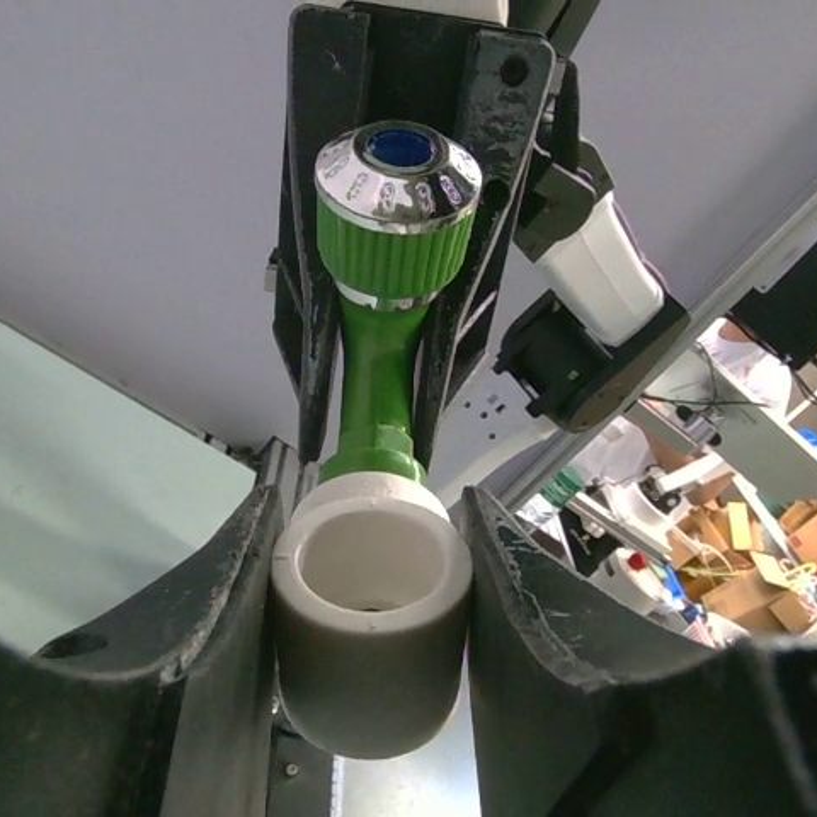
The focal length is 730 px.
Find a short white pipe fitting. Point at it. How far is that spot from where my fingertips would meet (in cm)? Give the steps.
Where the fingertips would meet: at (379, 497), depth ≈ 14.9 cm
Short white pipe fitting: at (368, 560), depth ≈ 12.4 cm
Forward = object depth - fingertip depth = 12.4 - 14.9 = -2.5 cm
Right of the fingertips ≈ -0.1 cm
Down from the fingertips ≈ 0.8 cm
Total distance = √(forward² + right² + down²) = √((-2.5)² + (-0.1)² + 0.8²) = 2.6 cm
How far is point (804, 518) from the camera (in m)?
4.430
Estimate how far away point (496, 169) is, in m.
0.203
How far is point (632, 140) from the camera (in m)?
0.768
